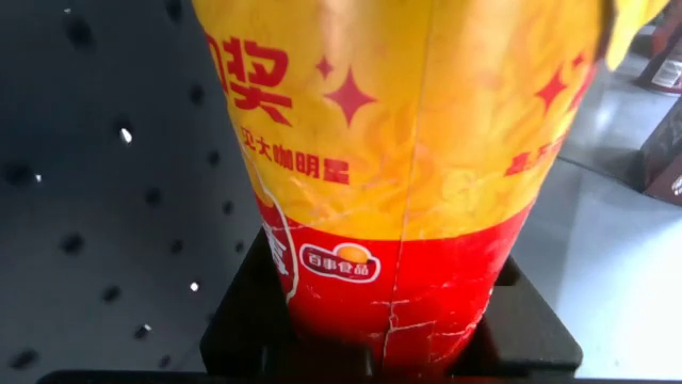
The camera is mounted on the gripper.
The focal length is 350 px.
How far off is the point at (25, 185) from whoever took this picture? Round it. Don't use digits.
Eight centimetres
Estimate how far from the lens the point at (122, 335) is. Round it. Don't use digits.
Twelve centimetres
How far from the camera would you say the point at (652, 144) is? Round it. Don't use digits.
Thirty-three centimetres
